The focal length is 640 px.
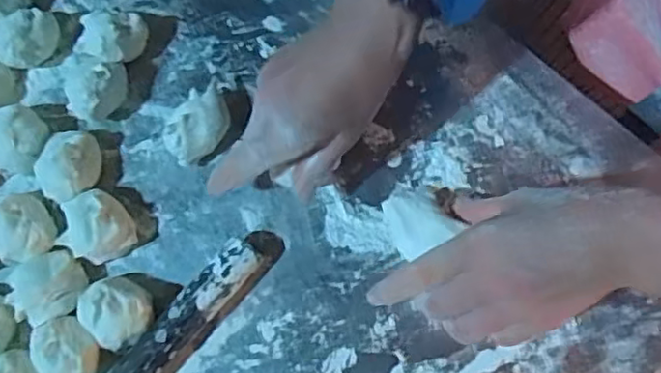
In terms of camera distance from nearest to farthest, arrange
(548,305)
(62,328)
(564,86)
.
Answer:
(548,305)
(62,328)
(564,86)

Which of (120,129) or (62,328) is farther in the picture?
(120,129)

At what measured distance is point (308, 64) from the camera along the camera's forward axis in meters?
0.384

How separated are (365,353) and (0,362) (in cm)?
24.7

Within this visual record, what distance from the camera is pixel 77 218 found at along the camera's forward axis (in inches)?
17.75

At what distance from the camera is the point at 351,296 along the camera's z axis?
46.1 cm

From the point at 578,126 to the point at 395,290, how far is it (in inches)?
7.74

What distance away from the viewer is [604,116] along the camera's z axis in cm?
48.4

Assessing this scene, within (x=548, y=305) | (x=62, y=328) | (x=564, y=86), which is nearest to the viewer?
(x=548, y=305)

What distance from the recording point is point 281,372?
0.452 meters

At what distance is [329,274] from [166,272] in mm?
118

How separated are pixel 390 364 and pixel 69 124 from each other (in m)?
0.303

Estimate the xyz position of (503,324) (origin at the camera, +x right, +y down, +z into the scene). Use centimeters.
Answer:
(10.4, 8.3, 38.9)

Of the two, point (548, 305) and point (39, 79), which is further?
point (39, 79)

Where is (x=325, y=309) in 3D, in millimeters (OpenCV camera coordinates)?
(-4, 88, 460)

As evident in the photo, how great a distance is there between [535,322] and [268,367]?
185mm

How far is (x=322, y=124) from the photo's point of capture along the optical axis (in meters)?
0.390

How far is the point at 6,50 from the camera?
478 mm

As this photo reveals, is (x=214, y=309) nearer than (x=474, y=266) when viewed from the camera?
No

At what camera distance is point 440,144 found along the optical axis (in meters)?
0.483

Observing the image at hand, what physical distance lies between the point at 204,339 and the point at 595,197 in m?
0.276

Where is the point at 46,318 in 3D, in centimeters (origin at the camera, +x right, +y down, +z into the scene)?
(-19.4, 9.0, 44.0)

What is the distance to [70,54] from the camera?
507 mm
